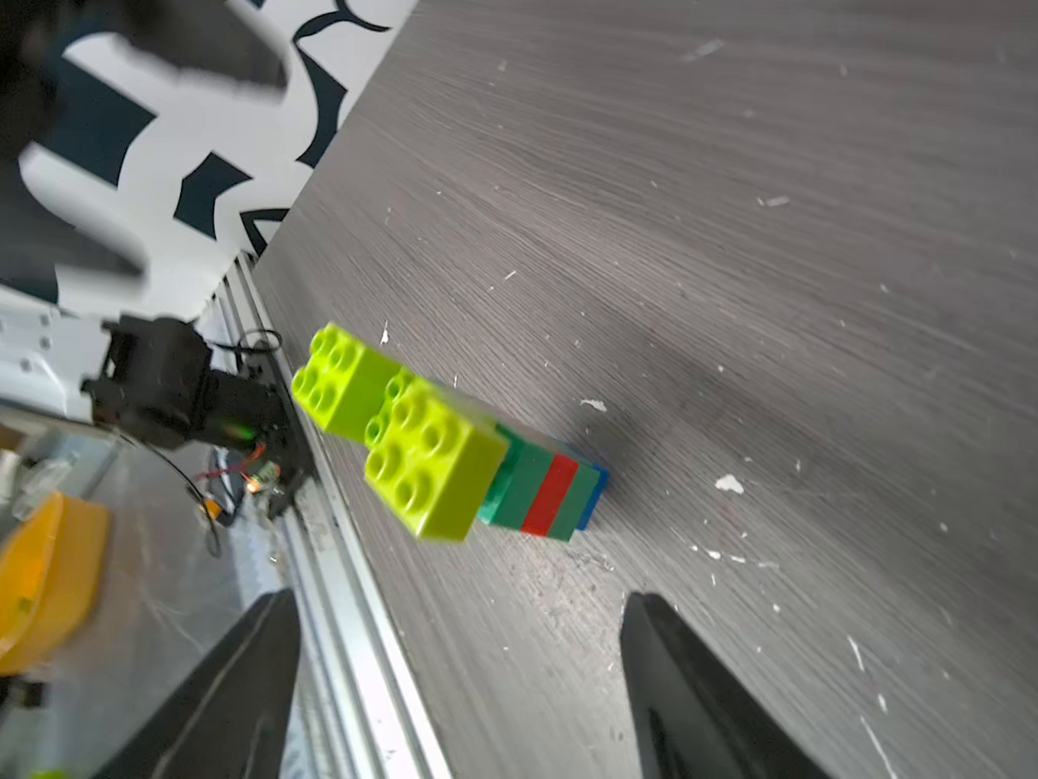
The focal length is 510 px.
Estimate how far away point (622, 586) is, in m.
0.24
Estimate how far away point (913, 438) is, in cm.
19.0
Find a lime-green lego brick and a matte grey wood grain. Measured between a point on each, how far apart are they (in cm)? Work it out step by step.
Lime-green lego brick: pixel (340, 382), depth ~ 19.4 cm
Matte grey wood grain: pixel (936, 344), depth ~ 19.4 cm
Gap in the image plane ~ 22.6 cm
Depth gap = 19.4 - 19.4 = 0.0 cm
Total distance = sqrt(gap in the image plane**2 + depth gap**2) = sqrt(22.6**2 + 0.0**2) = 22.6 cm
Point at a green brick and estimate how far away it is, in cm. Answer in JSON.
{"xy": [528, 459], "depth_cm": 18.8}
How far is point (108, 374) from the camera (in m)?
0.39
